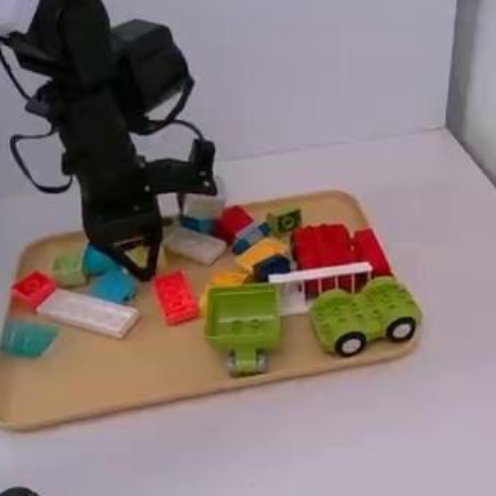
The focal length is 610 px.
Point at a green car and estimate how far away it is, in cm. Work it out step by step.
Position in the image: (383, 310)
Edges: (316, 330), (415, 302)
Size in pixels = sqrt((415 - 316)^2 + (330 - 302)^2) = 103 px
True size ≈ 9.3 cm
Depth = focal length * true size / size in pixels = 610 * 9.3 / 103 = 55.1 cm
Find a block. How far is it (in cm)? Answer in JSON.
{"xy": [171, 287], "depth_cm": 59.9}
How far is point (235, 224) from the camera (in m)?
0.659
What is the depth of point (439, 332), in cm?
56.3
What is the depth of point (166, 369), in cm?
53.6
